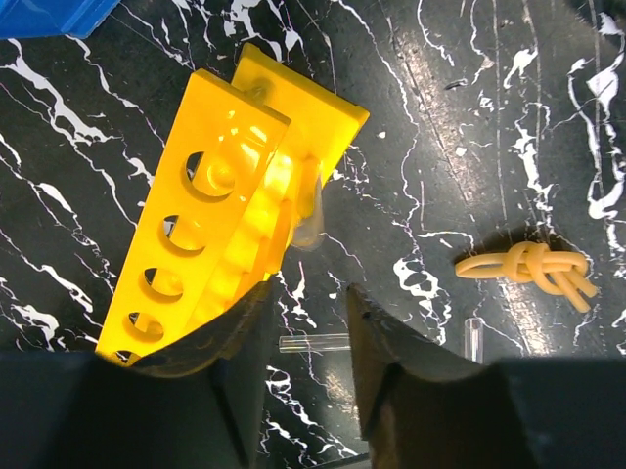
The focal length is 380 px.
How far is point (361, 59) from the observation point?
0.21m

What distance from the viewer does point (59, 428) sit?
0.098ft

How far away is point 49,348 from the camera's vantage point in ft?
1.13

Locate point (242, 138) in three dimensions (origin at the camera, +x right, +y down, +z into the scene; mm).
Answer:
(-27, -37, 142)

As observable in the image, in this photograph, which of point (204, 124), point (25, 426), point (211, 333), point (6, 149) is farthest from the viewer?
point (6, 149)

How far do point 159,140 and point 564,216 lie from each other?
0.871 ft

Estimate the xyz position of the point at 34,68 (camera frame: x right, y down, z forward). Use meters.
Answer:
(-0.165, -0.100, 0.223)

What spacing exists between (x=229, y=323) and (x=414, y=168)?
177 millimetres

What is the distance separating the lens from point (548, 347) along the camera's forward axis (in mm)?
304

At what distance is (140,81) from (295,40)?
95 mm

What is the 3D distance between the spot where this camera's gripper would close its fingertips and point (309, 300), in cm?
14.9

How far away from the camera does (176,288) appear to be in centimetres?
19.2

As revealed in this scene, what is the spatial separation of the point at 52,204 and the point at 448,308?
300mm

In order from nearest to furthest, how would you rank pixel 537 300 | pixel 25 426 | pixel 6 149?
pixel 25 426 < pixel 6 149 < pixel 537 300

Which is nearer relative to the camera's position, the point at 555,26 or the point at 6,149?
the point at 555,26

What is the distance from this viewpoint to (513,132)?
0.22m

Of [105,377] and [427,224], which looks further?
[427,224]

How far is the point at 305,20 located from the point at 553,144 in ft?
0.53

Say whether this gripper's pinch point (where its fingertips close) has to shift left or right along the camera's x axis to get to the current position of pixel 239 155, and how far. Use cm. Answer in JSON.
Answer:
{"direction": "left", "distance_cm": 2.7}

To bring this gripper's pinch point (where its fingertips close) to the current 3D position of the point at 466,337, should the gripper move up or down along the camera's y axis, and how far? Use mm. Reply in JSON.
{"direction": "down", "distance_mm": 60}

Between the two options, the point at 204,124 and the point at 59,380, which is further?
the point at 204,124

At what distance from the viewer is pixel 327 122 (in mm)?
213

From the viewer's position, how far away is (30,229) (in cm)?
28.0

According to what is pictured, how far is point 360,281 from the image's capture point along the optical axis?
28.4 centimetres

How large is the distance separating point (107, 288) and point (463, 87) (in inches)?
11.57

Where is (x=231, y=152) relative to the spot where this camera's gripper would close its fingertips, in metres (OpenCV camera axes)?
(-0.030, -0.052, -0.004)

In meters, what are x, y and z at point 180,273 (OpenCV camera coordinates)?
(-0.062, 0.016, 0.176)
